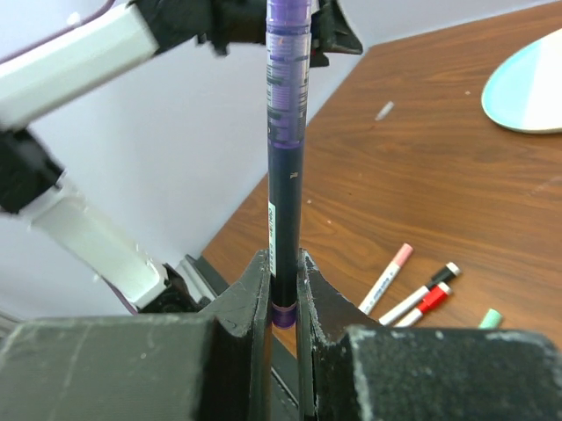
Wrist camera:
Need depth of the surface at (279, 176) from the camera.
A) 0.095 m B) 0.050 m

A

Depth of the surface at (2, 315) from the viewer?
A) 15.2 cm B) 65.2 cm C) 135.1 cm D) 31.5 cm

B

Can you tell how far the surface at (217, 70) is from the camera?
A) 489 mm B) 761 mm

B

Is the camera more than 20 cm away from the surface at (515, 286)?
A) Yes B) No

A

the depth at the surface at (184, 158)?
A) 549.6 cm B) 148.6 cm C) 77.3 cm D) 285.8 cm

C

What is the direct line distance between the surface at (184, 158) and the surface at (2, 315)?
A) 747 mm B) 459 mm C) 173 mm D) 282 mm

B

